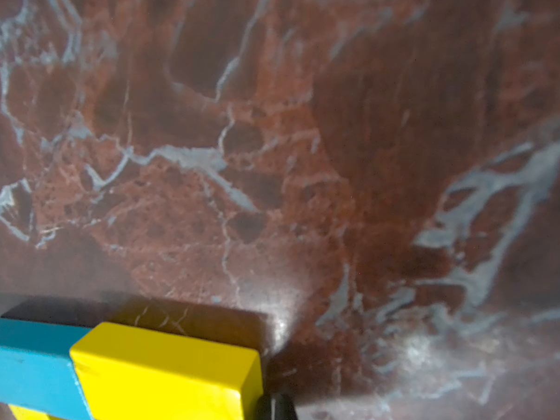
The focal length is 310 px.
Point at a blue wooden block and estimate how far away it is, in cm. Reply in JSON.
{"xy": [29, 368], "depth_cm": 11.3}
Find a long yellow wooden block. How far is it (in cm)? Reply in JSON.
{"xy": [165, 387], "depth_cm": 9.1}
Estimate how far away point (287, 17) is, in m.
0.062
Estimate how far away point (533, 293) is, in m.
0.066
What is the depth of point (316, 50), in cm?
6.2
